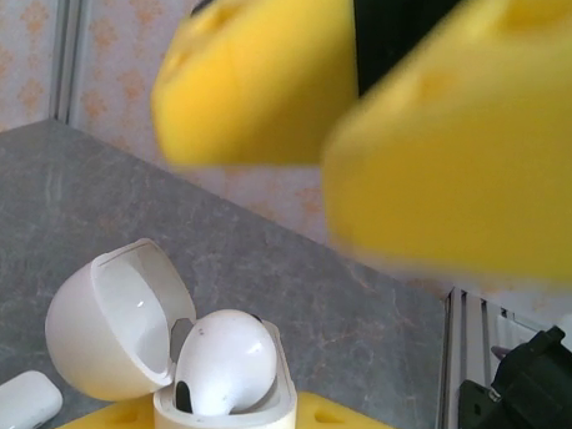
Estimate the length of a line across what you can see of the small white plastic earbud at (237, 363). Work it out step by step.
Real size: about 1.5 cm
Opposite edges: (177, 363), (276, 363)
Size in pixels = 276 - 177 = 99 px
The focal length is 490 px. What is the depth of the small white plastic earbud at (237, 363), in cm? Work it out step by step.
Depth = focal length * real size / size in pixels = 490 * 1.5 / 99 = 7.4 cm
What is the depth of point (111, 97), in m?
0.853
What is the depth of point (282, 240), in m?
0.714
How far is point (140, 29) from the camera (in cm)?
78.0
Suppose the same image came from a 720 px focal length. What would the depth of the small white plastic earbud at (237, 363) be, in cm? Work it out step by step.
Depth = focal length * real size / size in pixels = 720 * 1.5 / 99 = 10.9 cm
